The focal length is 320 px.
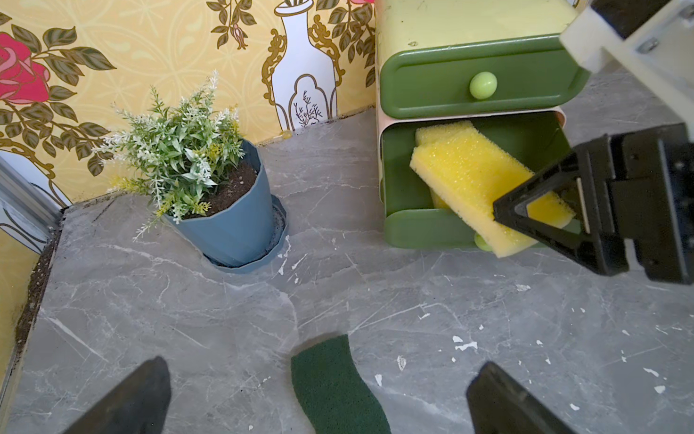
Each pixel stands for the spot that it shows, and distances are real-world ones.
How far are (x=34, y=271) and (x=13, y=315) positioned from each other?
0.261ft

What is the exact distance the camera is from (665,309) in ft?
1.236

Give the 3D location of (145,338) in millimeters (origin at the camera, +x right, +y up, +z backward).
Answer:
(-258, -144, -384)

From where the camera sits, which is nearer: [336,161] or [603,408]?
[603,408]

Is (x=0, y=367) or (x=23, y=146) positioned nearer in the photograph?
(x=0, y=367)

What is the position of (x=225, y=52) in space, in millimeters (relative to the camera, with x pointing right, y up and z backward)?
(-203, 256, -492)

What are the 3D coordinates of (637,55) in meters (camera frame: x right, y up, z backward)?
(0.139, 0.074, -0.165)

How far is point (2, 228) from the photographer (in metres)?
0.450

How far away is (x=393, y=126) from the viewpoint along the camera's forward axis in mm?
351

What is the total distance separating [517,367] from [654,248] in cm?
23.5

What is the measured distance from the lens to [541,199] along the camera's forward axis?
0.784 ft

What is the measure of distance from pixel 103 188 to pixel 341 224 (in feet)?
1.535

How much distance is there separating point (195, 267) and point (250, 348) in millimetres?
148

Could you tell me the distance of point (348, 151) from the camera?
56.8 centimetres

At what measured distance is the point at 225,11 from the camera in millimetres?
455

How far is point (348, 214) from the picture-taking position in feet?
1.580

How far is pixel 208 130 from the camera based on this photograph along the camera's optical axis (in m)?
0.316

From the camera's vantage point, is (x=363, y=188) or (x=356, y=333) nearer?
(x=356, y=333)

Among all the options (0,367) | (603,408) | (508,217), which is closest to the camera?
(508,217)

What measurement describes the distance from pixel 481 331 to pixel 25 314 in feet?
2.110

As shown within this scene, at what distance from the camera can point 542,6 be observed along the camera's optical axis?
11.36 inches

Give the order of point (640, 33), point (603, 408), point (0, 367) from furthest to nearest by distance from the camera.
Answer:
point (0, 367) > point (603, 408) > point (640, 33)

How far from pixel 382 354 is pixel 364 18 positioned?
51.1cm
